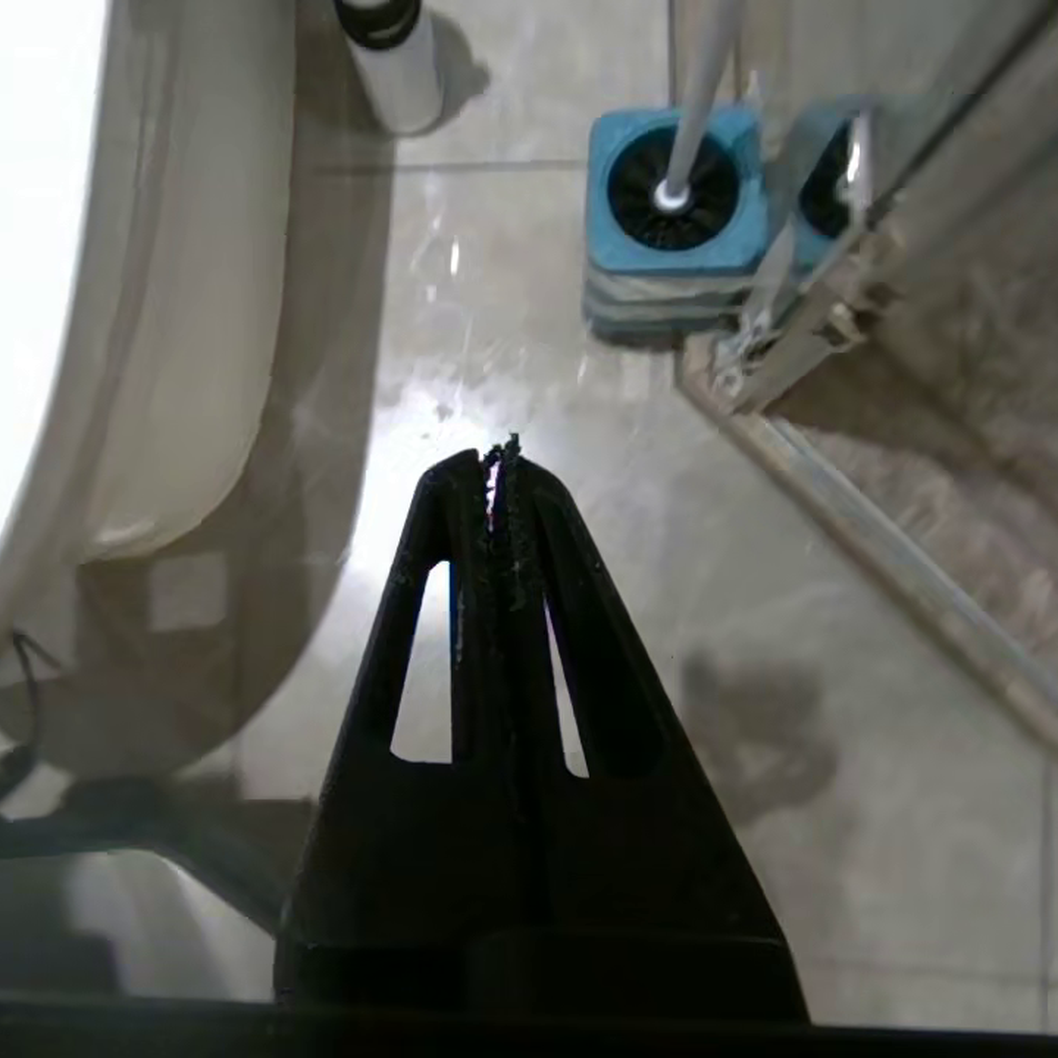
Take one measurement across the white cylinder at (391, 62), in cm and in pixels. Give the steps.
Actual span ≈ 6.1 cm
Edges: (358, 74), (438, 47)
Span in the image = √((438 − 358)² + (74 − 47)²) = 84 px
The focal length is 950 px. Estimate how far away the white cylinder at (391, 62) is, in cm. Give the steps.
Distance = focal length × actual span / span in the image = 950 × 6.1 / 84 = 69.0 cm
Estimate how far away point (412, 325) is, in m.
0.759
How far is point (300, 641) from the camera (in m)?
0.754
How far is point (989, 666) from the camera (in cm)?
65.1
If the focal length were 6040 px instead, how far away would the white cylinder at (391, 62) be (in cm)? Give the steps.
Distance = focal length × actual span / span in the image = 6040 × 6.1 / 84 = 438.6 cm
